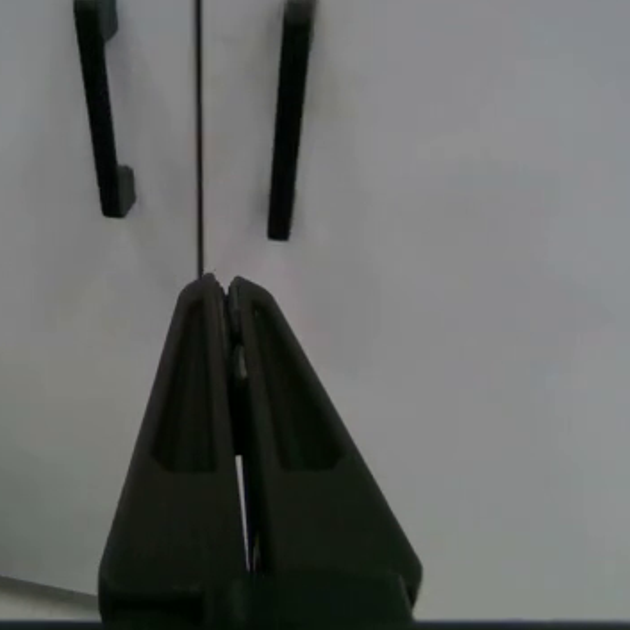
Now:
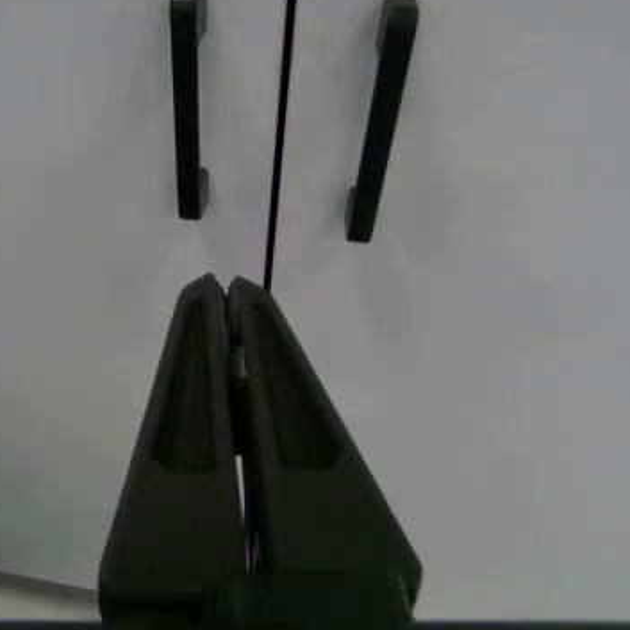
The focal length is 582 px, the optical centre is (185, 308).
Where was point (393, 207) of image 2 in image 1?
[316, 206]
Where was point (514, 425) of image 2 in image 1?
[456, 427]
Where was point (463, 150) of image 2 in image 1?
[379, 148]
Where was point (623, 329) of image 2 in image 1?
[554, 330]
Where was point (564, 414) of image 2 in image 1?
[504, 416]
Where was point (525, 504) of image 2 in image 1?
[474, 506]
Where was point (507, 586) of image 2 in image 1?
[465, 589]
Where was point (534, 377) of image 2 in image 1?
[471, 378]
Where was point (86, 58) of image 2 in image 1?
[4, 55]
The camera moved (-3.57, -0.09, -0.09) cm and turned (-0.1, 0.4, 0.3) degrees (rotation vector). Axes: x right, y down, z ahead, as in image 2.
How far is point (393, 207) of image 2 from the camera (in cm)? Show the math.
Match in image 1: (316, 206)
Lens distortion: small
With the camera's turn undone = (316, 206) rotated by (0.1, -0.4, -0.3) degrees = (311, 204)
Parallax in x = 311 - 393 = -82 px
Pixels from centre = 311 - 185 = 126 px
Depth = (focal length · move right - pixels from centre · move ahead) / parallax = (582 · (-3.57) - 126 · (-0.09)) / (-82) = (-2077.74 - (-11.34)) / (-82) = -2066.4 / (-82) = 25.2 cm
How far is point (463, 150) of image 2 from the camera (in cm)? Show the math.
Match in image 1: (379, 148)
Lens distortion: small
With the camera's turn undone = (379, 148) rotated by (0.1, -0.4, -0.3) degrees = (374, 146)
Parallax in x = 374 - 463 = -89 px
Pixels from centre = 374 - 185 = 189 px
Depth = (focal length · move right - pixels from centre · move ahead) / parallax = (582 · (-3.57) - 189 · (-0.09)) / (-89) = (-2077.74 - (-17.01)) / (-89) = -2060.73 / (-89) = 23.2 cm
